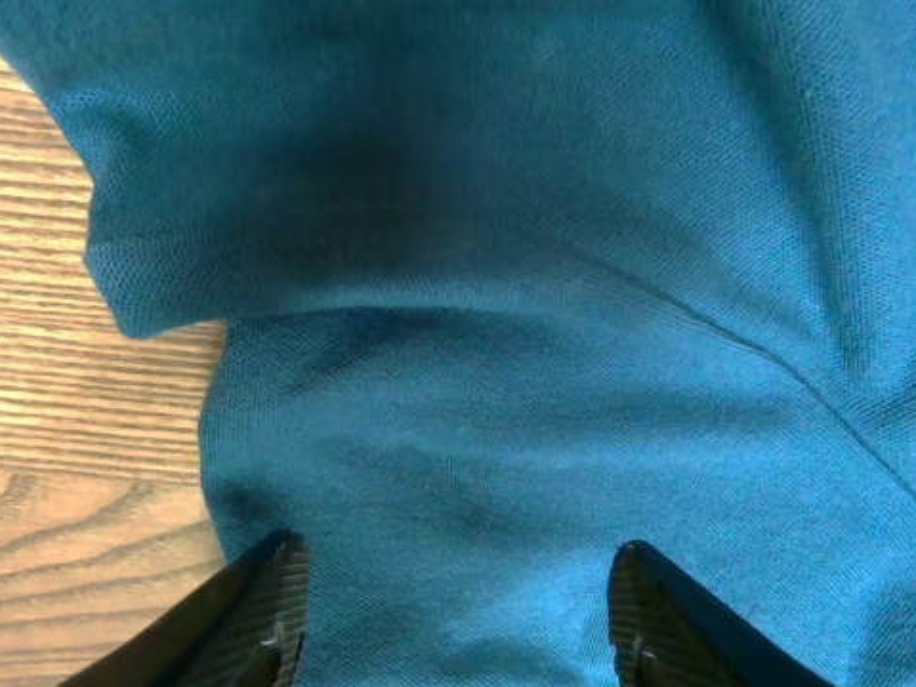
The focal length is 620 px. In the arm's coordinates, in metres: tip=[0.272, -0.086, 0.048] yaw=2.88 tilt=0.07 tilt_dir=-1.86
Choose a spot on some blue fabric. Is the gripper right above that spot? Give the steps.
Blue fabric: pixel (624, 254)
Spot straight below the gripper: (460, 404)
Error right in the image ≈ 0.035 m
Error up in the image ≈ 0.035 m
Image right, in the arm's axes = (cos(yaw), sin(yaw)) = (cos(2.88), sin(2.88)) = (-0.966, 0.259)
Image up, in the arm's axes = (-sin(yaw), cos(yaw)) = (-0.259, -0.966)
Move = error right · image right + error up · image up = 0.035 · (-0.966, 0.259) + 0.035 · (-0.259, -0.966) = (-0.043, -0.025) m
Target = tip + move = (0.272, -0.086) + (-0.043, -0.025) = (0.229, -0.111) m
Distance to move = √((-0.043)² + (-0.025)²) = 0.050 m
Lined up (within 0.02 m)? 0.050 ≥ 0.02, so no
